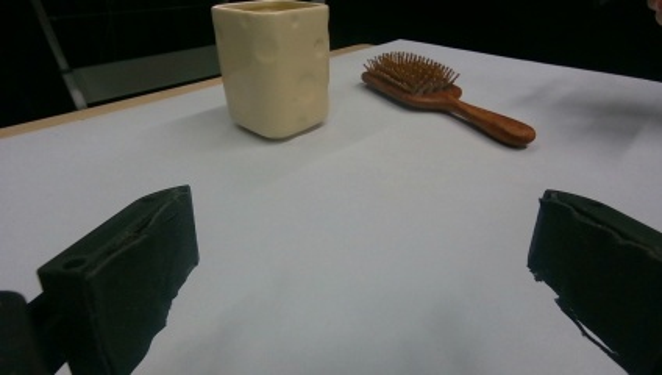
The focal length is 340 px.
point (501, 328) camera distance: 0.162 meters
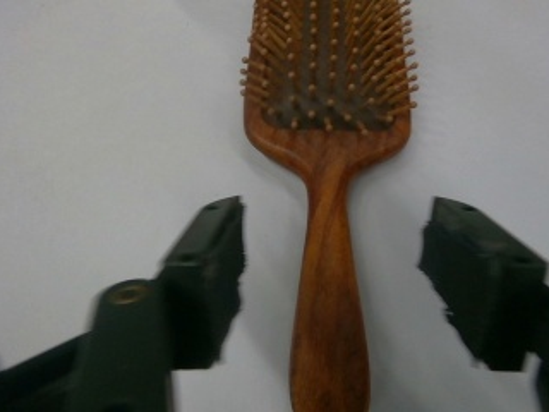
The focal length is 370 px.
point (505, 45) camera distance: 0.210 meters
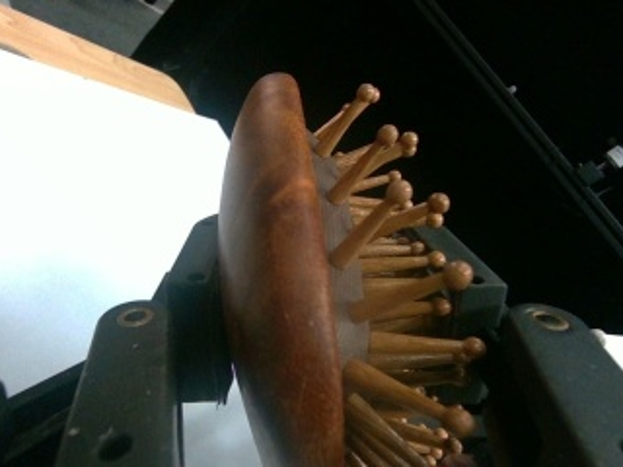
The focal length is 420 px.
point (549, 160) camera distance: 0.953 meters
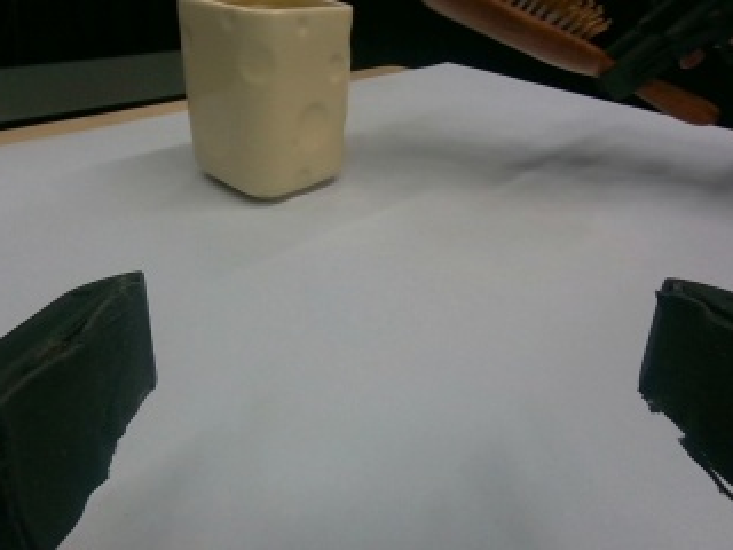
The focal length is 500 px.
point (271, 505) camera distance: 0.152 meters
